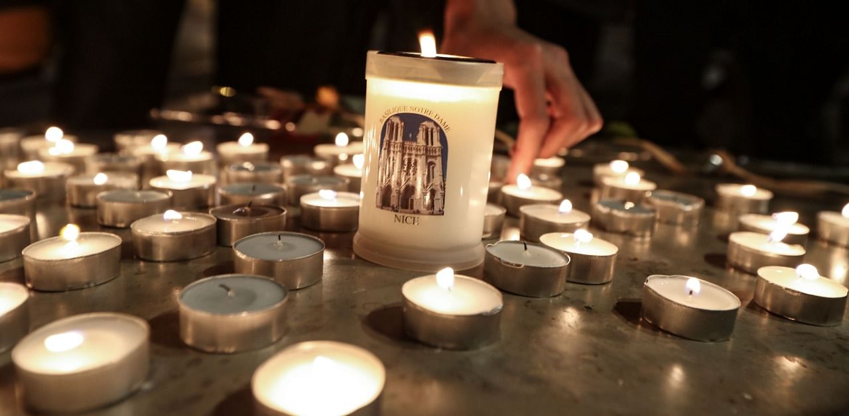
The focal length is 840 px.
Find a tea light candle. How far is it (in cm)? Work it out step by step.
Location: (232, 313)
Opposite edges: (180, 318), (282, 309)
Apparent span = sqrt((282 - 180)**2 + (318 - 309)**2) = 102 px
Physical span ~ 3.8 cm
Depth = focal length * physical span / apparent span = 840 * 3.8 / 102 = 31.3 cm
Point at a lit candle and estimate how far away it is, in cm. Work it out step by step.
Location: (426, 159)
Opposite edges: (416, 267), (431, 34)
Apparent span = sqrt((431 - 416)**2 + (267 - 34)**2) = 233 px
Physical span ~ 10.3 cm
Depth = focal length * physical span / apparent span = 840 * 10.3 / 233 = 37.1 cm
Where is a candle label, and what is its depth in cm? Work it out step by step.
Location: (412, 163)
Opposite edges: (409, 223), (416, 108)
Apparent span = sqrt((416 - 409)**2 + (223 - 108)**2) = 115 px
Physical span ~ 5.0 cm
Depth = focal length * physical span / apparent span = 840 * 5.0 / 115 = 36.5 cm
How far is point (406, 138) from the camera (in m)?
0.37
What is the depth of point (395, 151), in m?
0.37
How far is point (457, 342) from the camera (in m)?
0.32
